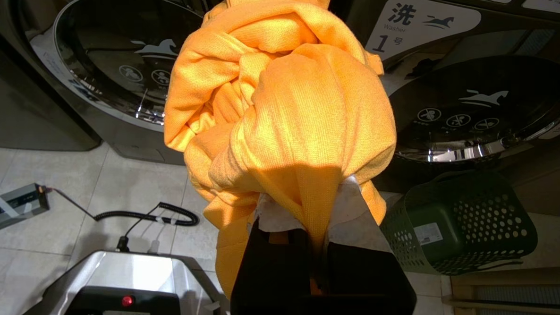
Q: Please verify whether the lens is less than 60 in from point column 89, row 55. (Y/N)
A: Y
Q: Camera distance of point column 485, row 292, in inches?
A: approximately 38.2 in
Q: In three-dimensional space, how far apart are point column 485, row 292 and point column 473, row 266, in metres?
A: approximately 0.145 m
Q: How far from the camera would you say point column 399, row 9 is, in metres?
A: approximately 0.477 m
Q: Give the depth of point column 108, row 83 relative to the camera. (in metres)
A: approximately 0.743 m
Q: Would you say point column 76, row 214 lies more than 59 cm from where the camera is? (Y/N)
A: Y
